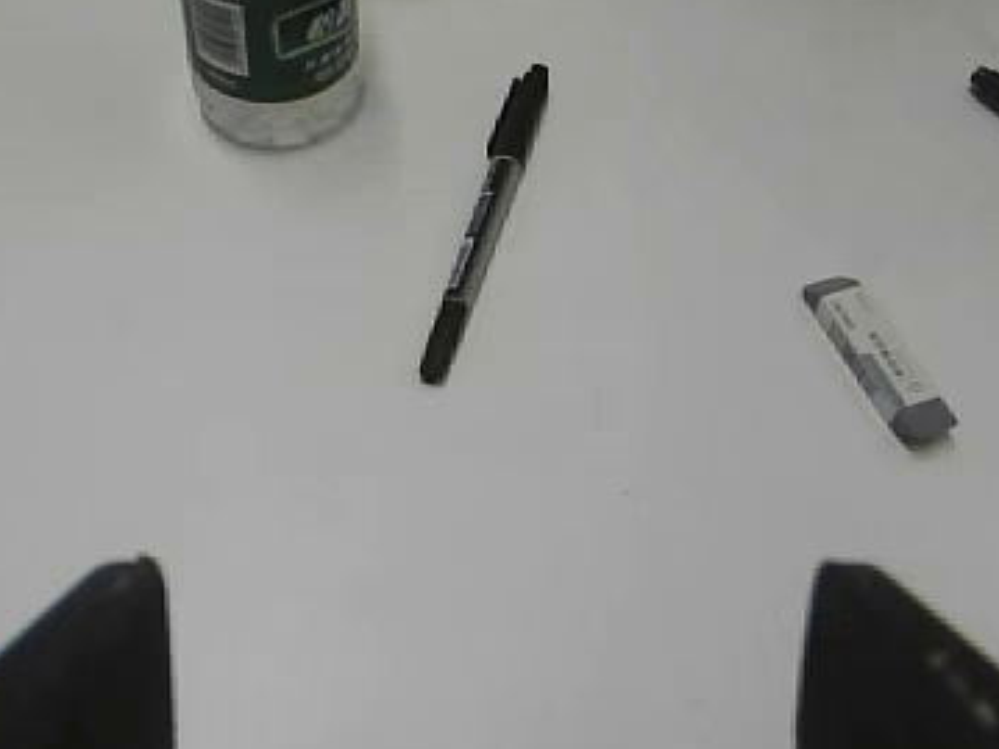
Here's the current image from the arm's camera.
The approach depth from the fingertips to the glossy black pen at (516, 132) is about 362 millimeters.
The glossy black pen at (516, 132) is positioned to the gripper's right.
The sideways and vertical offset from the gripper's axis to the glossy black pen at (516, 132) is 18 millimeters to the right and 44 millimeters down.
